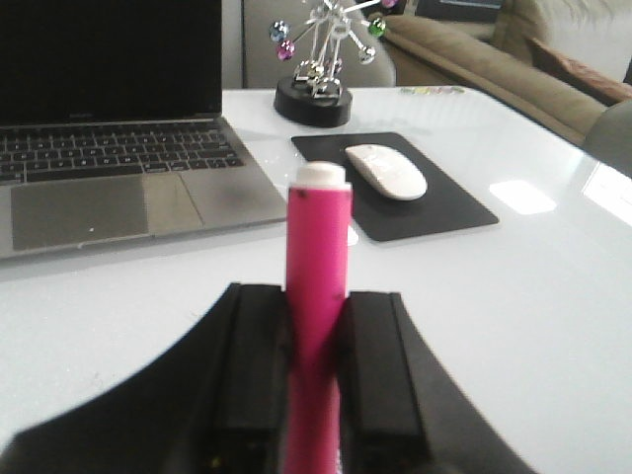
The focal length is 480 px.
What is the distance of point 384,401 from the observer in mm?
78

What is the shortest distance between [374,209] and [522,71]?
3.253 feet

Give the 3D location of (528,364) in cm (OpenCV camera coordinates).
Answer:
(15.7, 11.1, 36.2)

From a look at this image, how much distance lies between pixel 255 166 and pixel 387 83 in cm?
42.7

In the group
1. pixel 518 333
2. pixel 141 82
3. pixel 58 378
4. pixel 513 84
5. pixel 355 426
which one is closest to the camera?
pixel 355 426

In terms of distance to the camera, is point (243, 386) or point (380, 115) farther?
point (380, 115)

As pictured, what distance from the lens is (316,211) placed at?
10.2 cm

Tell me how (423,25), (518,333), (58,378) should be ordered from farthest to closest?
(423,25)
(518,333)
(58,378)

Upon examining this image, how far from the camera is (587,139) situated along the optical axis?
873 mm

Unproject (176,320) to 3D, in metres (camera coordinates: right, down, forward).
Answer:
(-0.097, 0.072, 0.334)

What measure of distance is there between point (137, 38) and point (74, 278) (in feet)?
0.908

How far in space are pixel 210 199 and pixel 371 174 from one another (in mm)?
172

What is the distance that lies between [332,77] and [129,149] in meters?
0.283

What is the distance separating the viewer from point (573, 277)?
0.463 metres

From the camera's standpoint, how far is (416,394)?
80 millimetres

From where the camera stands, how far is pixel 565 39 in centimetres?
158.8

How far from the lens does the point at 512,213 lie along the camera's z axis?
0.541 meters

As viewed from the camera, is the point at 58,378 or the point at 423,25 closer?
the point at 58,378

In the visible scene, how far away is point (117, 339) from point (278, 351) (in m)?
0.260

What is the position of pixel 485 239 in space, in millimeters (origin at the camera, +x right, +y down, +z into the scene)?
(169, 25, 489)

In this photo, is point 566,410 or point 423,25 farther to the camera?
point 423,25

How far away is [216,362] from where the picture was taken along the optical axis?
3.30 inches

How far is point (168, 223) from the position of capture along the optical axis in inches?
15.86
